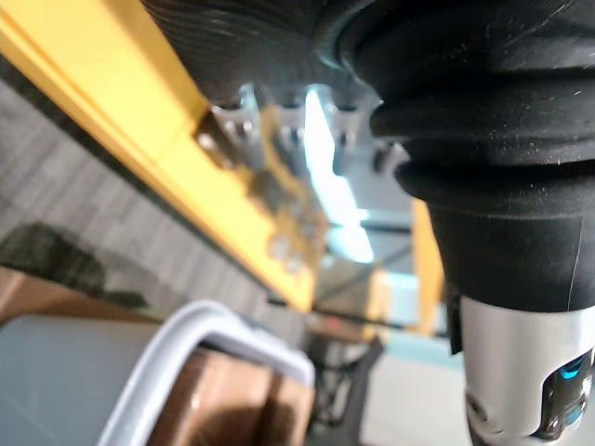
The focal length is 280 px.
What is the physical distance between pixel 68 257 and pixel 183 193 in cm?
27.6

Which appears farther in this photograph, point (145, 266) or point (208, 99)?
point (145, 266)

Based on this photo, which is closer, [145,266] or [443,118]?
[443,118]

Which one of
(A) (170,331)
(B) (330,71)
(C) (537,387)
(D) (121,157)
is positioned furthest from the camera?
(D) (121,157)

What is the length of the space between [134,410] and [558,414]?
264 mm

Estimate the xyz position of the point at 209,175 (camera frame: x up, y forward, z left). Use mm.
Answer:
(127, 635, 221)

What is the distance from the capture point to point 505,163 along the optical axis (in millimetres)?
60

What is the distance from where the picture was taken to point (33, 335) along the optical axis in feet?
1.107

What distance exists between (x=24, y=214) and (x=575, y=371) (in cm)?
74.0

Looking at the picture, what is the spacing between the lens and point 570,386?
110 millimetres

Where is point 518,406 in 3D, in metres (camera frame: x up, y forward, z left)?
(-0.074, 0.118, -0.088)

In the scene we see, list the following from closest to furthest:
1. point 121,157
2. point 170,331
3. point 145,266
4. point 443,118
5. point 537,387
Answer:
point 443,118
point 537,387
point 170,331
point 121,157
point 145,266

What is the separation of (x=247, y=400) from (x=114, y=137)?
432mm

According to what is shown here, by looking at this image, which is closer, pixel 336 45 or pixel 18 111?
pixel 336 45

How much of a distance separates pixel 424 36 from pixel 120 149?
0.532 m

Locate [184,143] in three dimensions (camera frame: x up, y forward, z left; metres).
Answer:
(0.175, 0.562, 0.245)

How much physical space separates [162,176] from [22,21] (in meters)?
0.259

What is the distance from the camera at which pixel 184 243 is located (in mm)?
855

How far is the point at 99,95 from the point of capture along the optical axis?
1.348 ft

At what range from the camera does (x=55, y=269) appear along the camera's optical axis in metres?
0.560

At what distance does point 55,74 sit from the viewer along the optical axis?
0.363 meters

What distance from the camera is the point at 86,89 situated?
395 millimetres

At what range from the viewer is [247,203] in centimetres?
77.3
